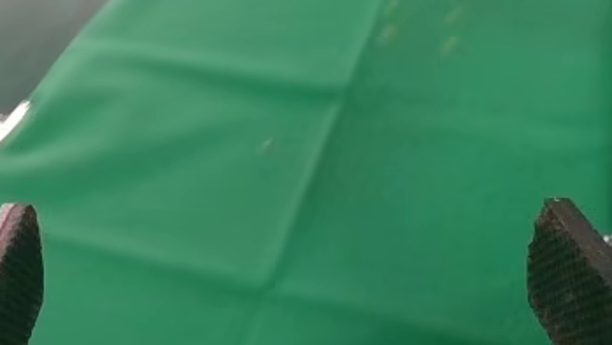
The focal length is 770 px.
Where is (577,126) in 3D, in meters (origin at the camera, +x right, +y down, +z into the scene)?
(0.245, -0.041, 0.721)

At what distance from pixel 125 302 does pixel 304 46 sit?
1.118ft

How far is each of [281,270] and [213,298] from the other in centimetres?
5.9

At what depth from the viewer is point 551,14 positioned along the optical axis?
2.717 ft

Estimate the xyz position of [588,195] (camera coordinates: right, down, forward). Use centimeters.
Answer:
(23.7, 2.0, 67.0)

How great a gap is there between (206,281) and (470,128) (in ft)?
0.943

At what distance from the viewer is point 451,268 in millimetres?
620

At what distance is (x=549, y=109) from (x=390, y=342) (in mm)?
295

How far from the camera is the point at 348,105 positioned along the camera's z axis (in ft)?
2.404

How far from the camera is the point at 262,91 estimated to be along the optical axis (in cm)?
74.5

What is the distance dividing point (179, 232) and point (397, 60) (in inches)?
11.65

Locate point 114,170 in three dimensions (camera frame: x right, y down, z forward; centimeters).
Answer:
(-17.1, -0.1, 66.8)

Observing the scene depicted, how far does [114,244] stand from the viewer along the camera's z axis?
0.616 metres

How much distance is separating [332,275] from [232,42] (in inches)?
11.78

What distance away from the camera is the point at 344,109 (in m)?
0.730

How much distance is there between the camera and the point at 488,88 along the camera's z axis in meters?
0.753

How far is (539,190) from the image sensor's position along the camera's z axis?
673 mm

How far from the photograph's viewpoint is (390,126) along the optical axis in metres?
0.718
